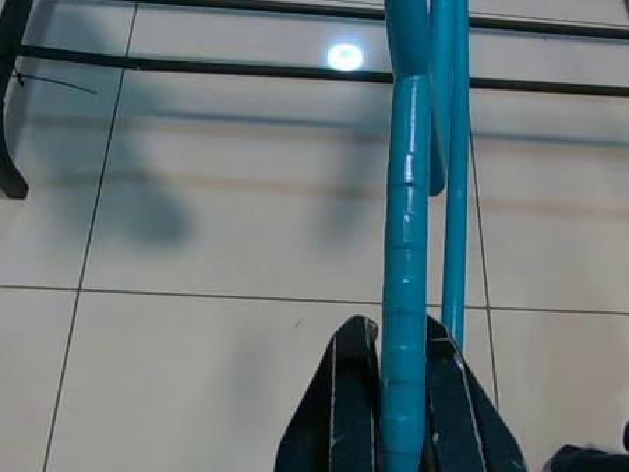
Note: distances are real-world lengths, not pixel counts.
How much is the distance from pixel x=583, y=252 to pixel x=377, y=391? Answer in a sentence.
Answer: The segment joining pixel x=583, y=252 and pixel x=377, y=391 has a length of 86.0 cm.
Depth reading at pixel x=241, y=99? Answer in a sentence.
Answer: Pixel x=241, y=99 lies at roughly 91.2 cm from the camera.
Which object has the greater depth, pixel x=246, y=309 or pixel x=377, y=391? Answer in a sentence.
Answer: Of pixel x=246, y=309 and pixel x=377, y=391, the one with the larger depth is pixel x=246, y=309.
How far is pixel x=28, y=224 located from pixel x=159, y=453? Answer in a sentence.
Answer: Going straight from pixel x=28, y=224 to pixel x=159, y=453 covers 37.0 cm.
